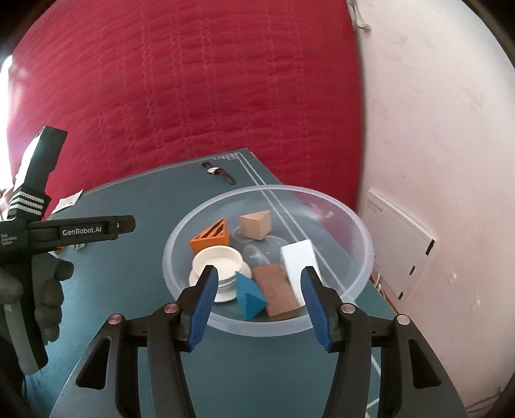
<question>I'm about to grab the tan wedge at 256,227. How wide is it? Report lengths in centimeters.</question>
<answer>3.9</answer>
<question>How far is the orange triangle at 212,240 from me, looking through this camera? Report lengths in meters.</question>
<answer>0.214</answer>
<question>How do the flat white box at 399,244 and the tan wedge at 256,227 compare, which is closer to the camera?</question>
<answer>tan wedge</answer>
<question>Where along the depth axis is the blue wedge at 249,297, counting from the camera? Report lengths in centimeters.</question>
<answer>14.9</answer>
